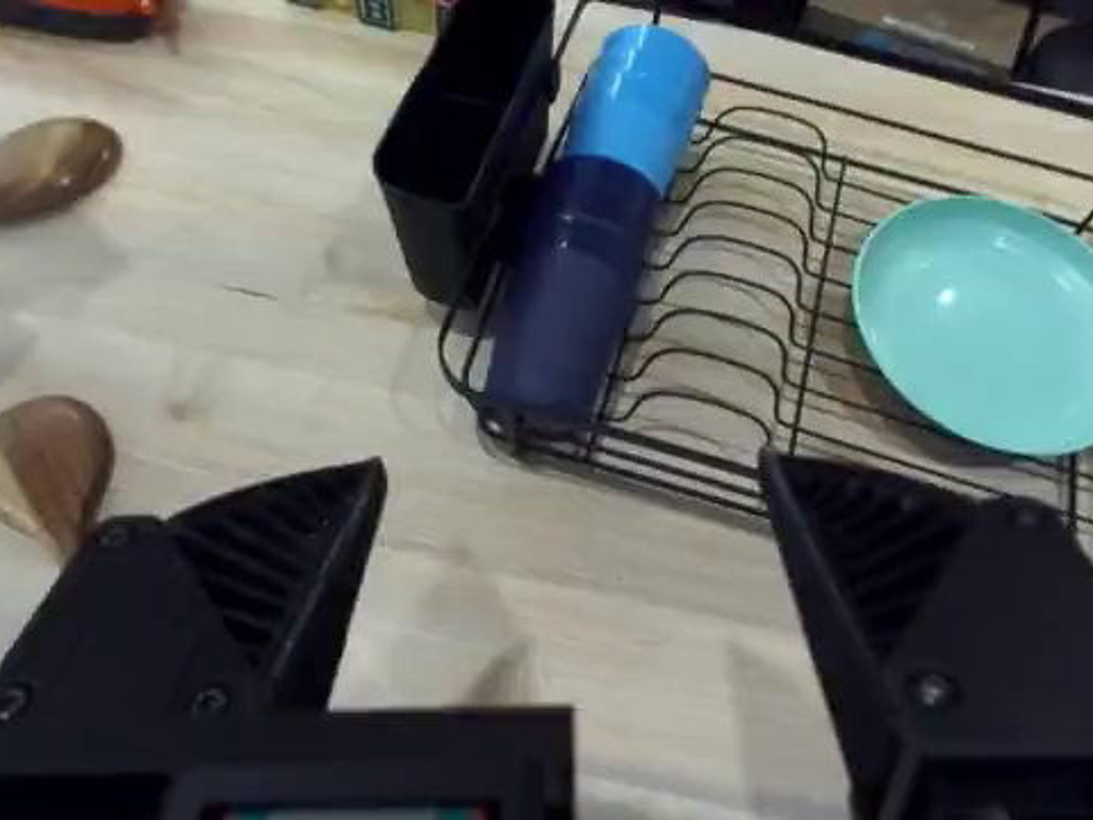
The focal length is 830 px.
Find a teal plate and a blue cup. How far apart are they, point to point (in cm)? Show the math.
Teal plate: pixel (998, 320), depth ≈ 51.3 cm
Blue cup: pixel (638, 103), depth ≈ 47.6 cm
Difference in the image plane ≈ 25.5 cm
Depth difference = 51.3 − 47.6 = 3.7 cm
Straight-line distance = √(difference in the image plane² + depth difference²) = √(25.5² + 3.7²) = 25.8 cm
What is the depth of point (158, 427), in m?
0.47
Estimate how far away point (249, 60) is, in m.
0.59
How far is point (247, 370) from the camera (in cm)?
48.5
